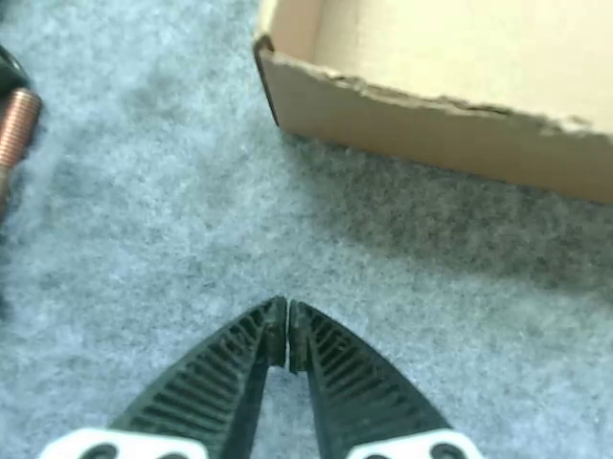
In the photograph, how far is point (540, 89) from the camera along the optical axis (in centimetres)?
14.4

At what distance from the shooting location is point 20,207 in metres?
0.14

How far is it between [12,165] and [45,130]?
0.02 meters

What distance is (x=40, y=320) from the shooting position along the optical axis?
13.6cm

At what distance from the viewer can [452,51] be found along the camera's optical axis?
0.480ft

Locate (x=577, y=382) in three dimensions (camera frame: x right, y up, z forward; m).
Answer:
(0.079, -0.046, 0.131)

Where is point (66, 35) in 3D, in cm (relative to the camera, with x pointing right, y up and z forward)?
(-8.7, 6.7, 14.9)

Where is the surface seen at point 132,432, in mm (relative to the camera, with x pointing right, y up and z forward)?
(-33, -36, 77)

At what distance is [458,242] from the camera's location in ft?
0.45

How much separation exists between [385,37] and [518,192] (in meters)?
0.07

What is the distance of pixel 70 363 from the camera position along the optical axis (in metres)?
0.13

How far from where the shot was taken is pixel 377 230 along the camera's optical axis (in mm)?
138

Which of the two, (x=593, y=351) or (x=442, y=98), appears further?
(x=593, y=351)

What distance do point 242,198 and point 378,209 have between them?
0.04m

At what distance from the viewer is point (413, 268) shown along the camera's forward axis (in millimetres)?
136

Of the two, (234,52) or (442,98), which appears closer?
(442,98)

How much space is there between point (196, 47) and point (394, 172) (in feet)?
0.26

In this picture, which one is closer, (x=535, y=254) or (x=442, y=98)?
(x=442, y=98)

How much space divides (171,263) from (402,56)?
4.03 inches

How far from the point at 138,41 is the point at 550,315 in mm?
162

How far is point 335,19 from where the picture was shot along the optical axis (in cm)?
14.8
